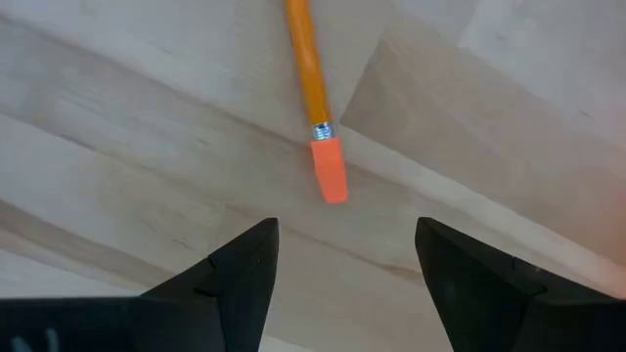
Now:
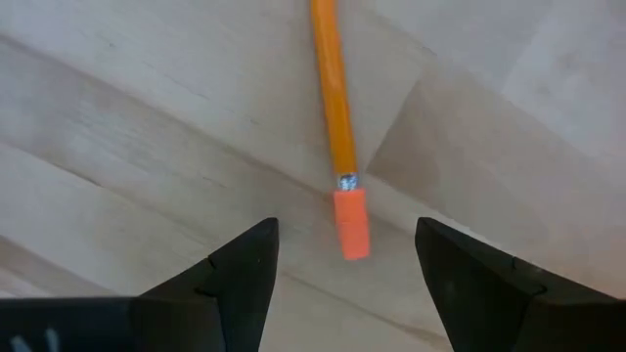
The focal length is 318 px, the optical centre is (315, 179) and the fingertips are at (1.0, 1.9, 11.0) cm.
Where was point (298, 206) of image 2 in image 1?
[277, 156]
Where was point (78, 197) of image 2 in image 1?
[76, 162]
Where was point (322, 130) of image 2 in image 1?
[295, 84]
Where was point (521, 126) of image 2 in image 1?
[482, 74]
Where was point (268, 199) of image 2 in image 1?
[250, 153]
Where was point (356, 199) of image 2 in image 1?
[332, 148]
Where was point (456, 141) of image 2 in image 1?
[422, 91]
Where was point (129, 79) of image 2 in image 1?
[112, 46]
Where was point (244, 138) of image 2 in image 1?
[222, 96]
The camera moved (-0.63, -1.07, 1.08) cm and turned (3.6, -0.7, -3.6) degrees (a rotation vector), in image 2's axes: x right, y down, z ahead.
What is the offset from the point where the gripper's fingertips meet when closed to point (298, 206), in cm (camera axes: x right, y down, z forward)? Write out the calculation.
In image 1: (277, 156)
Lens distortion: small
Corrected for the turn = (277, 156) rotated by (-3.6, 0.7, 3.6) degrees = (282, 174)
Parallax in y = 174 − 206 = -32 px
Pixels from centre = 174 − 179 = -5 px
Depth = (focal length × move down − pixels from centre × move ahead) ÷ parallax = (318 × (-1.07) − (-5) × 1.08) ÷ (-32) = (-340.26 − (-5.4)) ÷ (-32) = -334.86 ÷ (-32) = 10.5 cm
Right of the camera = (x − centre x) × depth ÷ focal length = (298 − 315) × 10.5 ÷ 318 = -0.6 cm
Down from the camera = (y − centre y) × depth ÷ focal length = (206 − 179) × 10.5 ÷ 318 = 0.9 cm
From the fingertips = (right, down, depth) − fingertips = (-0.6, 0.9, 10.5) − (1.0, 1.9, 11.0) = (-1.6, -1.0, -0.5) cm
Between the fingers? maybe
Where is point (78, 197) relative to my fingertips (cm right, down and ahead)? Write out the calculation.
In image 1: (76, 162)
Lens distortion: small
Corrected for the turn = (76, 162) rotated by (-3.6, 0.7, 3.6) degrees = (84, 167)
Parallax in y = 167 − 197 = -30 px
Pixels from centre = 167 − 179 = -12 px
Depth = (focal length × move down − pixels from centre × move ahead) ÷ parallax = (318 × (-1.07) − (-12) × 1.08) ÷ (-30) = (-340.26 − (-12.96)) ÷ (-30) = -327.3 ÷ (-30) = 10.9 cm
Right of the camera = (x − centre x) × depth ÷ focal length = (78 − 315) × 10.9 ÷ 318 = -8.1 cm
Down from the camera = (y − centre y) × depth ÷ focal length = (197 − 179) × 10.9 ÷ 318 = 0.6 cm
From the fingertips = (right, down, depth) − fingertips = (-8.1, 0.6, 10.9) − (1.0, 1.9, 11.0) = (-9.1, -1.3, -0.1) cm
Between the fingers? no
